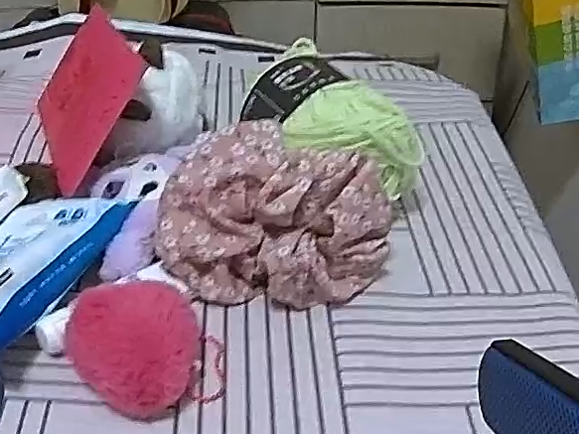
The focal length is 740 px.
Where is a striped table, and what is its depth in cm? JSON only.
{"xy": [349, 409], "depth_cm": 29.8}
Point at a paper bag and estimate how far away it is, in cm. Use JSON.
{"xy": [567, 32], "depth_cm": 77.1}
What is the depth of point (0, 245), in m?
0.36
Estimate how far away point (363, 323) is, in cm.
34.4
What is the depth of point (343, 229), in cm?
33.4
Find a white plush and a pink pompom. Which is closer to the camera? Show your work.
White plush: at (170, 96), depth ≈ 42.6 cm
Pink pompom: at (135, 350), depth ≈ 28.6 cm
Comparison: 28.6 < 42.6
Closer: pink pompom
